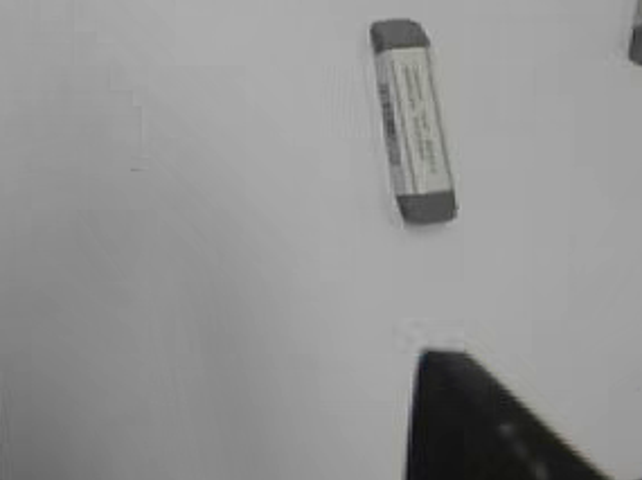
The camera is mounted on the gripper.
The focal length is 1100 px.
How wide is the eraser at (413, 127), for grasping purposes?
1.7 centimeters.
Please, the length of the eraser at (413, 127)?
6.4 centimeters.
